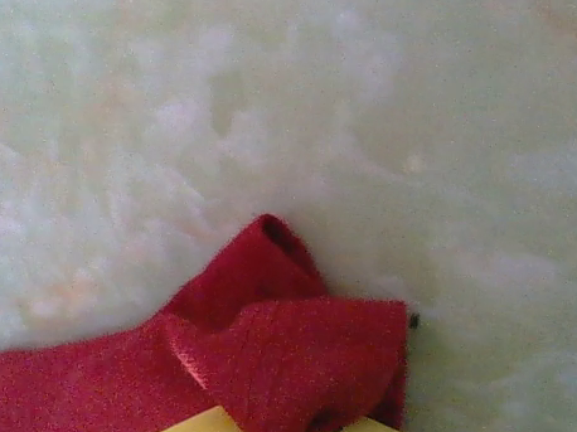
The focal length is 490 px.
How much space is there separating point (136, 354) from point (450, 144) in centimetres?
10.7

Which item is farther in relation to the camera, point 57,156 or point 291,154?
point 57,156

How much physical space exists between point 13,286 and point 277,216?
0.153 metres

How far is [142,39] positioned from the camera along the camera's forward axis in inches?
4.46

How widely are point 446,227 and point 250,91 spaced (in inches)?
1.81

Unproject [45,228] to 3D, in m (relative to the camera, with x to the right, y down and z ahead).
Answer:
(-0.085, 0.004, 0.168)

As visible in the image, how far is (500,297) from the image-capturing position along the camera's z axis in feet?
0.249

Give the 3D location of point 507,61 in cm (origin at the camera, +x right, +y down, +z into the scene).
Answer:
(3.0, -2.1, 6.8)

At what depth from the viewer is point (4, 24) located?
0.153 meters

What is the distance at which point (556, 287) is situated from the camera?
7.1 cm

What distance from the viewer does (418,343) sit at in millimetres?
87

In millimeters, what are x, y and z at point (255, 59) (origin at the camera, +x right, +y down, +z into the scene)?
(-6, -30, 95)

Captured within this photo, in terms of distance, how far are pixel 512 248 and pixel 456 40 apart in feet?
0.103

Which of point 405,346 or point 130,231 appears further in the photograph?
point 130,231

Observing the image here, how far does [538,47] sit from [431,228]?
0.098ft

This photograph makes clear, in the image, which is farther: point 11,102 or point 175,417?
point 11,102

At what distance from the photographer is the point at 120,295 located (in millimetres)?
146

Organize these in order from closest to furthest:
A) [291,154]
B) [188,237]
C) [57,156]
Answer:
1. [291,154]
2. [188,237]
3. [57,156]

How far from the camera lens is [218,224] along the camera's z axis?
0.112 m

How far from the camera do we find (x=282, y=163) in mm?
96

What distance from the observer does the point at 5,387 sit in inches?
8.30

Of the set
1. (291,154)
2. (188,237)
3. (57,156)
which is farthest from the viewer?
(57,156)
